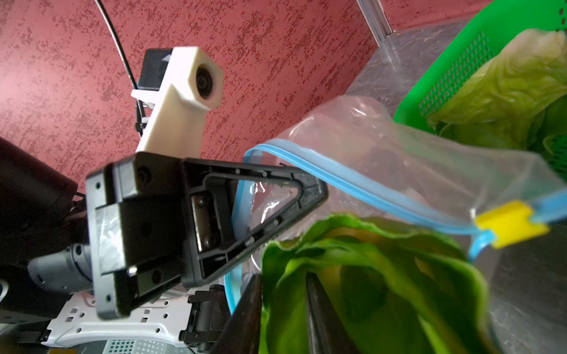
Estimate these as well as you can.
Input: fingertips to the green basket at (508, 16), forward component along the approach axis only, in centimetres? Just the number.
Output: 27.8
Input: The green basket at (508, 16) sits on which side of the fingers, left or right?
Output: right
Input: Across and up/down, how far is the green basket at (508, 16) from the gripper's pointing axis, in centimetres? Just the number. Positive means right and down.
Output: [31.7, -14.7]
